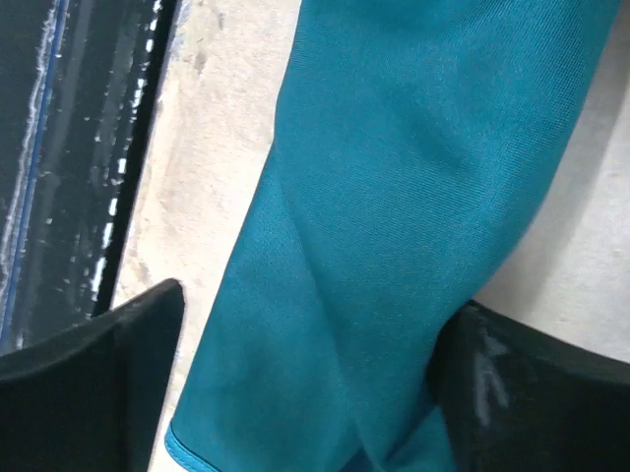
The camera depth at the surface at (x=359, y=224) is 129 mm.
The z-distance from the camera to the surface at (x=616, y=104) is 131 mm.
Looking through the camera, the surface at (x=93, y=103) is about 209 mm away.
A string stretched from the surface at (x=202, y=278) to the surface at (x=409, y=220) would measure 108 mm.
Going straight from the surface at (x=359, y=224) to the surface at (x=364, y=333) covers 33 mm.
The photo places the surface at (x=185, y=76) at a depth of 192 mm.
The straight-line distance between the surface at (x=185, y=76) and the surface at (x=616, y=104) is 165 mm.
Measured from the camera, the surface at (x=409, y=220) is 122 mm away.
